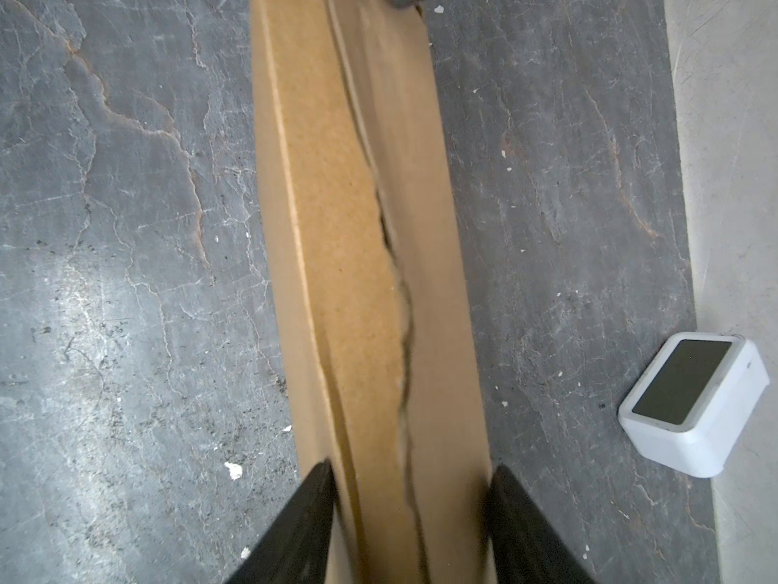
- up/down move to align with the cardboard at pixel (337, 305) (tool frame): up: 52 mm
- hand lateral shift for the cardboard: left: 16 mm
